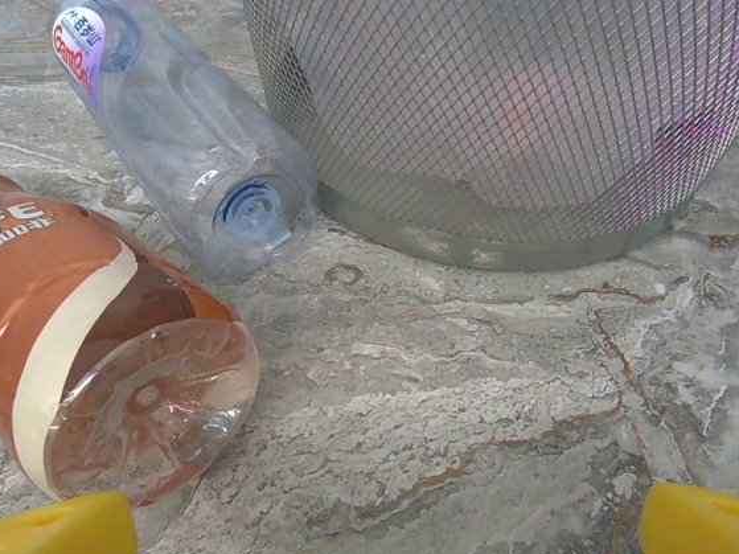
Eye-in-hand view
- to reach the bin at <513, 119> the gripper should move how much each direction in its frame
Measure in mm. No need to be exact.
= 37 to the right, 60 up, 89 forward
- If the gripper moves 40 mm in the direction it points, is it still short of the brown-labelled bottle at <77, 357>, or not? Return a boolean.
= False
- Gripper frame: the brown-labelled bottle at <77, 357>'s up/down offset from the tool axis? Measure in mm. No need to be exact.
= 21 up
